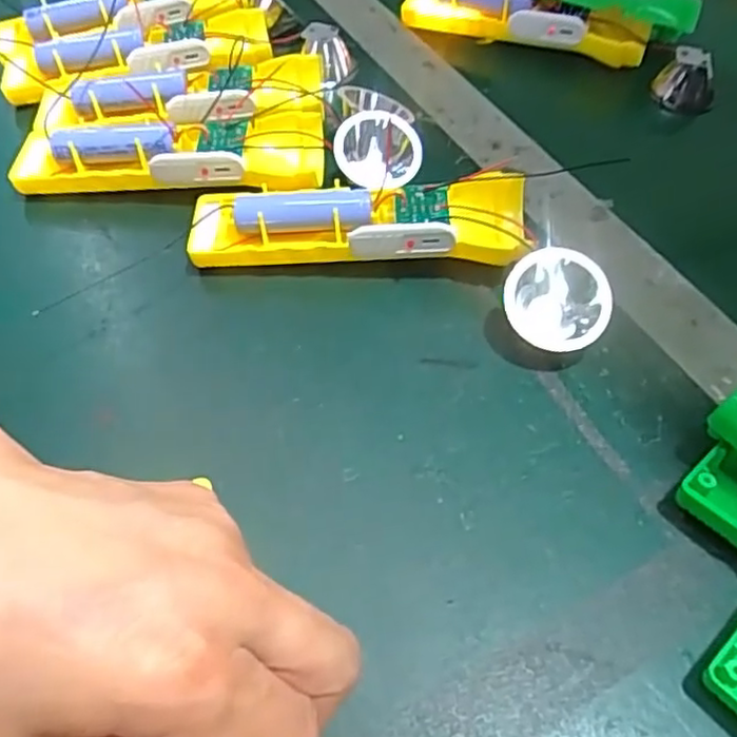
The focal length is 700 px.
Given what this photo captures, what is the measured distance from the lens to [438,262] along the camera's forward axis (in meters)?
0.343

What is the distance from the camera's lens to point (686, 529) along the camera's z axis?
0.896 ft

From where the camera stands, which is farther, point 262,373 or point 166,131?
point 166,131

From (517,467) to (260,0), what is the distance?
0.350 meters

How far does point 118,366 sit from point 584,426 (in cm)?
20.9

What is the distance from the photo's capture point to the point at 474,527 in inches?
10.66

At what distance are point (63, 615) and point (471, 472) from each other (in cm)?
17.2

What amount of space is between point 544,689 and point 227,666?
0.127m

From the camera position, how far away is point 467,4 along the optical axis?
48.4 centimetres

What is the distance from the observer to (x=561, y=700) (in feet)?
0.774

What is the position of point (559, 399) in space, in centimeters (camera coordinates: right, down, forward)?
(8.2, 1.3, 30.7)

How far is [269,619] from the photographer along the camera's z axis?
0.172 m

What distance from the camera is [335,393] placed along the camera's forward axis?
0.305 metres

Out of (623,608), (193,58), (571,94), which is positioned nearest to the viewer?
(623,608)

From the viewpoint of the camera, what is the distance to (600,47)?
0.457 metres

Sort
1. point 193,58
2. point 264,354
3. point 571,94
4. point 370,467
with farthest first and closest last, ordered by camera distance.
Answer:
point 571,94 → point 193,58 → point 264,354 → point 370,467

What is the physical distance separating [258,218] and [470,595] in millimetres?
192

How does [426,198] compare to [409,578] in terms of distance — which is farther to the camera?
[426,198]

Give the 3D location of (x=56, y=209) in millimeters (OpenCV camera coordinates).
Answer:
(-170, -87, 372)

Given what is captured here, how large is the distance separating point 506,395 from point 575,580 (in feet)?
0.268

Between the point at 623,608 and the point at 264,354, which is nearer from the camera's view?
the point at 623,608

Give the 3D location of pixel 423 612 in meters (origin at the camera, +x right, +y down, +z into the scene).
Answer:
(0.019, 0.086, 0.252)

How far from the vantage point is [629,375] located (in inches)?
12.32
